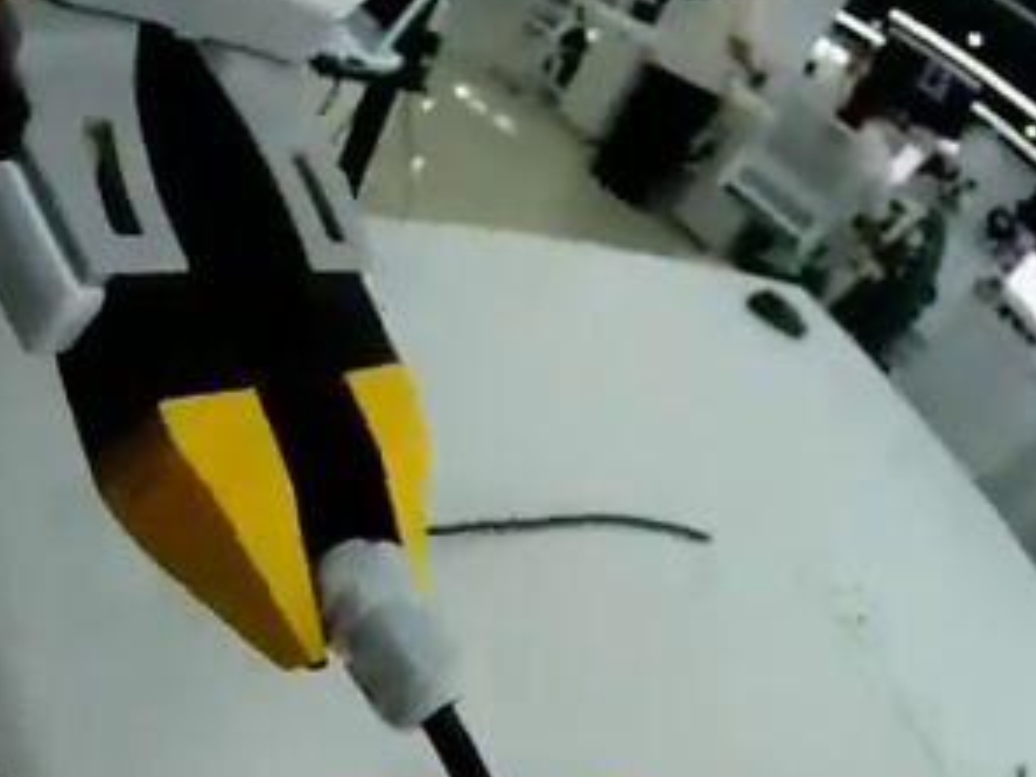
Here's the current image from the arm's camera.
the gland span: 1.3 inches
required jaw opening for the gland: 0.7 inches
